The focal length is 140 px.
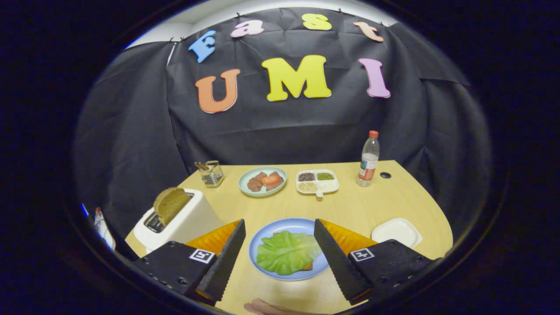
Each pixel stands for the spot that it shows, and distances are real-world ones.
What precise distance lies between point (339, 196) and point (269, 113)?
2.022 feet

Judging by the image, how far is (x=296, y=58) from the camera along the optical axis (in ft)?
1.936

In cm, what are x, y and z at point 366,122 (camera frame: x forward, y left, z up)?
(70.4, -49.1, 25.7)

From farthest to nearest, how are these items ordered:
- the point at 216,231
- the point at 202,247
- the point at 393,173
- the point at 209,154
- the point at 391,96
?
the point at 209,154 > the point at 391,96 > the point at 393,173 > the point at 216,231 > the point at 202,247

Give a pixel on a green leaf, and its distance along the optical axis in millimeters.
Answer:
(286, 252), 247 millimeters

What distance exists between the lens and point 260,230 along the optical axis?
0.314 m

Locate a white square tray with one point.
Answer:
(397, 231)

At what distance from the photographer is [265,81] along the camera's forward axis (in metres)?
0.682

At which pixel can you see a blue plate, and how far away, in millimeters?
(280, 227), 340 millimeters

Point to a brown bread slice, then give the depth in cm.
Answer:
[170, 204], 19.7 cm

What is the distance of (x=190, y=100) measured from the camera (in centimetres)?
71.9

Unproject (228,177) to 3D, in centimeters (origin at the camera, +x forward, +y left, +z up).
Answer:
(66.2, 27.7, -9.7)

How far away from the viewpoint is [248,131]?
81.1cm

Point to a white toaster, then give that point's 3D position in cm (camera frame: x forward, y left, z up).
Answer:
(188, 221), at (20.2, 18.8, -13.8)

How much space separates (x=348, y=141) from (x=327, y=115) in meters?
0.215

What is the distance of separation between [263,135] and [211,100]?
0.445 meters

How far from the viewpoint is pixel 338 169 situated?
644 millimetres

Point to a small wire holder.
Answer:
[211,173]

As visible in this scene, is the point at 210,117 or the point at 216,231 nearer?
the point at 216,231

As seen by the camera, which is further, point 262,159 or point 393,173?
point 262,159

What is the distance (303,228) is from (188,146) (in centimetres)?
98.4

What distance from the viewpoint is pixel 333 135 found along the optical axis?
2.526 feet

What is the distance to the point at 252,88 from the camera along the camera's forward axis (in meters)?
0.707
